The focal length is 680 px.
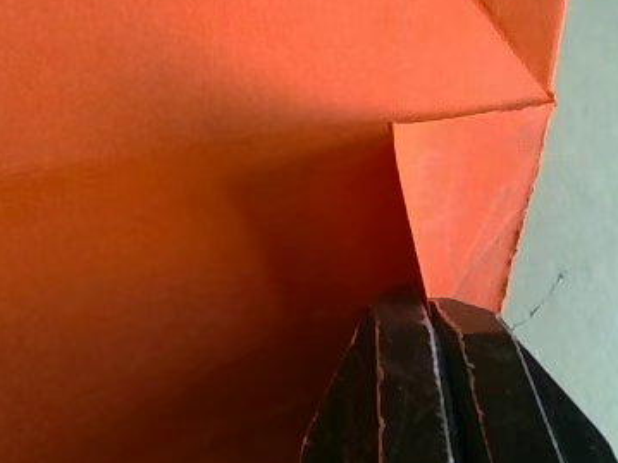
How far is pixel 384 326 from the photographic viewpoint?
81 millimetres

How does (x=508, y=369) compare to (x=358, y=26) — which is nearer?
(x=508, y=369)

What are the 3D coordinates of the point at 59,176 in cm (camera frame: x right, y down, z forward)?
(-3.3, -0.7, 9.3)

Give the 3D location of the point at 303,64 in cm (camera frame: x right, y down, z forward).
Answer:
(-0.1, -2.7, 11.1)

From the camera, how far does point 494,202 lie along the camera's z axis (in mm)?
116

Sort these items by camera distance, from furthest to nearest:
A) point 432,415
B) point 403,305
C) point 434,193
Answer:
point 434,193, point 403,305, point 432,415

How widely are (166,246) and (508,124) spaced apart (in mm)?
67

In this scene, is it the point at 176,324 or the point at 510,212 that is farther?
the point at 510,212

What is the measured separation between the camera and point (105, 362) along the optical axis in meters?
0.09

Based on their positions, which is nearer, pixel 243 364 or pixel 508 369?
pixel 508 369

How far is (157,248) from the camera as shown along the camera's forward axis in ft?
0.31

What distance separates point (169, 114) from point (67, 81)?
0.01 meters

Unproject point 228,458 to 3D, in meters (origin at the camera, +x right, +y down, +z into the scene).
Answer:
(-0.010, 0.029, 0.087)

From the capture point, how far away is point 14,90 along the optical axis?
93 millimetres

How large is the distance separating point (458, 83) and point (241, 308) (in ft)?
0.20

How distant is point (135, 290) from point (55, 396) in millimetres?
16

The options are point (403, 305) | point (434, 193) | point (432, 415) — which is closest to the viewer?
point (432, 415)

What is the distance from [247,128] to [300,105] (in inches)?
0.40

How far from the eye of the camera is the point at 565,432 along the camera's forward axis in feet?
0.21

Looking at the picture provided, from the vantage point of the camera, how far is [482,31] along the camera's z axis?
131mm

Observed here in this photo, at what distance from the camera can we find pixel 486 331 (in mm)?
79

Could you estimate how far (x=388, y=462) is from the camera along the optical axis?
0.199 feet

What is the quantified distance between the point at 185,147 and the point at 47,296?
2.8cm
